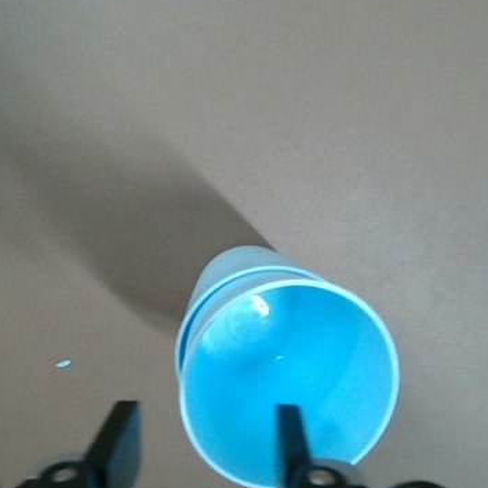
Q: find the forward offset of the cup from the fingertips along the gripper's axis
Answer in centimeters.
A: 12.2 centimeters.
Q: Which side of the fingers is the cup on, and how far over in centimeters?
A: Right 2.6 centimeters.
